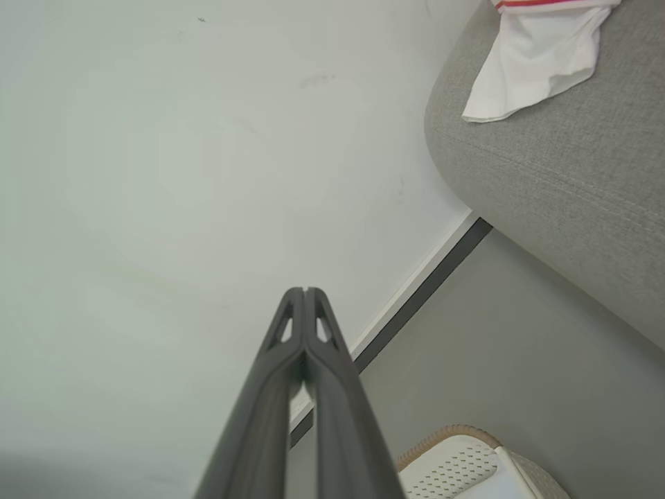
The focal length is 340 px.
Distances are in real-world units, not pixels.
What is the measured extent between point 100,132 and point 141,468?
2.732 feet

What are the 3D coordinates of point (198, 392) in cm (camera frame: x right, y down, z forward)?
(-30.6, 32.5, 72.7)

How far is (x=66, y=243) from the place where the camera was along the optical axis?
53.1cm

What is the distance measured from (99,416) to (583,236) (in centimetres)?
93.0

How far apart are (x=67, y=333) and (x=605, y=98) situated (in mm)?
815

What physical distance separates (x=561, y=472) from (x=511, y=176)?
39.3 cm

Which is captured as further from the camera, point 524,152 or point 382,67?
point 382,67

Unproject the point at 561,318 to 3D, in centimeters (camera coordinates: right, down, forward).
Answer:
(33.6, 10.2, 50.8)

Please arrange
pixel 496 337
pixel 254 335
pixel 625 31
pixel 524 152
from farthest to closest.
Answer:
pixel 254 335, pixel 496 337, pixel 524 152, pixel 625 31

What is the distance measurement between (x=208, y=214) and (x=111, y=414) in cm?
54.9

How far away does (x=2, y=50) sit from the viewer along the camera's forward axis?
0.409 meters

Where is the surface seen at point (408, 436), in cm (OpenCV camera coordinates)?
(14.2, 35.4, 62.2)

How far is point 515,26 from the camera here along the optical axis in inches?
10.46

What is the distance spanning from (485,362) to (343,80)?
50.3 centimetres

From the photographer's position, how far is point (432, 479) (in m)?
0.436

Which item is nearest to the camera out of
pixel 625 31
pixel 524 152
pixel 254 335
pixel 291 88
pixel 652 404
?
pixel 625 31

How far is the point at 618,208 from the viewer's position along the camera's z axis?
0.648 ft

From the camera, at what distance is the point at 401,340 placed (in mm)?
759

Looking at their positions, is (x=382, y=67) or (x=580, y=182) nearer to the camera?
(x=580, y=182)

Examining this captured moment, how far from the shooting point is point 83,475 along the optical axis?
78.0 centimetres

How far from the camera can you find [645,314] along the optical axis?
0.219m

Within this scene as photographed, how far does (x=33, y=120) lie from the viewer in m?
0.451

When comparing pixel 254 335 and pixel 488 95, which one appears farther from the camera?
pixel 254 335
